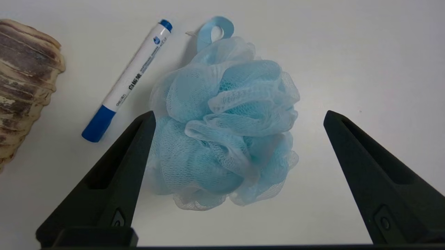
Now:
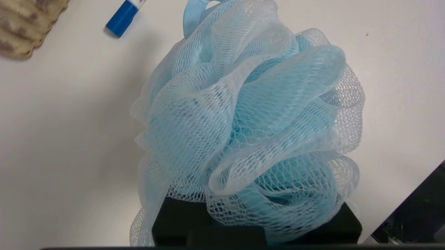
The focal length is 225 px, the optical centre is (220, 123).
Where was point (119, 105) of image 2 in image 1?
hidden
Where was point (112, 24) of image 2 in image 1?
[89, 130]
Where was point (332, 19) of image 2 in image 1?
[322, 97]
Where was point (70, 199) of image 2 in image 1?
out of view
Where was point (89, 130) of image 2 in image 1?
hidden
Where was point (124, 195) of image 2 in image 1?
out of view
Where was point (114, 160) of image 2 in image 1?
out of view
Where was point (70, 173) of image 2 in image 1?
out of view
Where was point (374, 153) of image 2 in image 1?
hidden
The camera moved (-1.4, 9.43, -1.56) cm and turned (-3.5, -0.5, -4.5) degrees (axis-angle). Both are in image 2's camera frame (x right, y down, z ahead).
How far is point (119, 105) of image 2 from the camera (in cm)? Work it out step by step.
Match in image 1: hidden, so can't triangulate
Estimated depth ≈ 28.4 cm
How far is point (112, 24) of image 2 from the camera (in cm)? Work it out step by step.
Match in image 1: (89, 130)
Lens distortion: small
Without the rotation = (89, 130) rotated by (3.5, 0.5, 4.5) degrees = (92, 106)
Disparity in y = 106 − 24 = 82 px
Pixels from centre = 106 − 123 = -17 px
Depth = (focal length × move down − pixels from centre × move ahead) ÷ disparity = (225 × 9.43 − (-17) × (-1.56)) ÷ 82 = (2121.75 − 26.52) ÷ 82 = 2095.23 ÷ 82 = 25.6 cm
